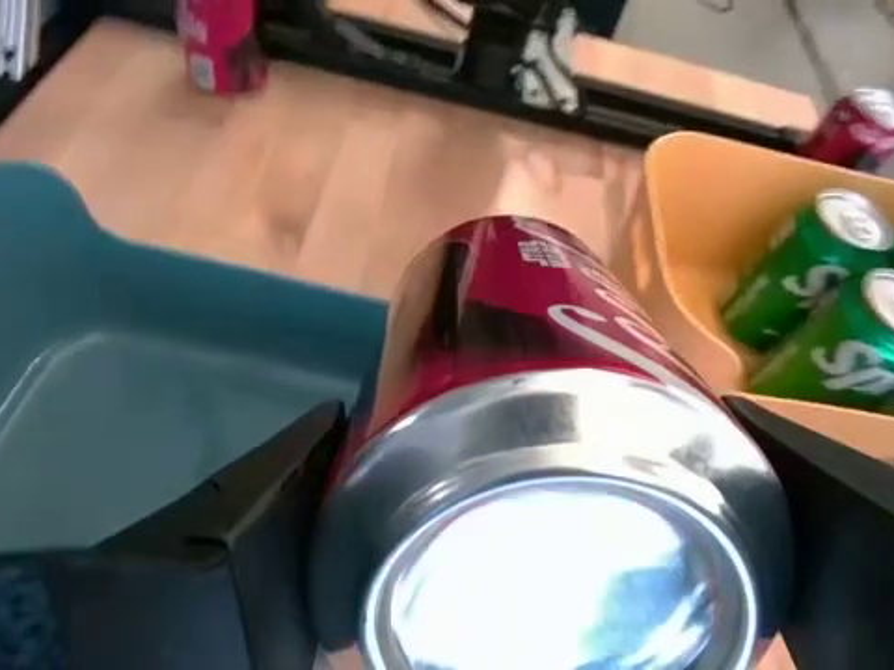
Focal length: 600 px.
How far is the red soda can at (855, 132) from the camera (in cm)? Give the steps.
Physical span ≈ 6.1 cm
Edge pixels: (830, 107), (882, 159)
Span in pixels = √((882 - 830)² + (159 - 107)²) = 74 px
Depth = focal length · physical span / span in pixels = 600 · 6.1 / 74 = 49.5 cm
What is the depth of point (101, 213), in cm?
41.4
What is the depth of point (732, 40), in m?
2.764
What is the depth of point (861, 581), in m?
0.071
